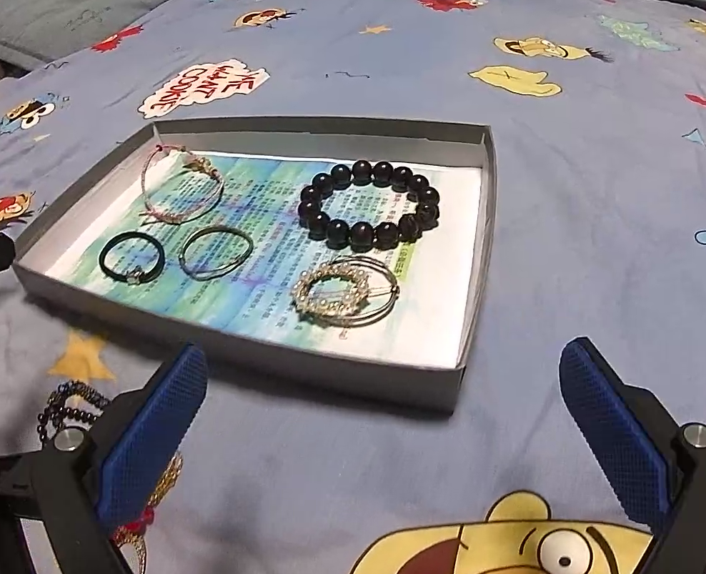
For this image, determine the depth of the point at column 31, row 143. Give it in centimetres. roughly 42.7 cm
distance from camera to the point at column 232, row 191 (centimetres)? roughly 30.9 cm
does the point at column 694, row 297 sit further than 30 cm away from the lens no
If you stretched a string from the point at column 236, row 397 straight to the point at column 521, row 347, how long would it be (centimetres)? roughly 13.2 cm
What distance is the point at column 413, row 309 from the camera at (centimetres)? roughly 21.6 cm
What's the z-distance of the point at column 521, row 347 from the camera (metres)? roughly 0.191 m
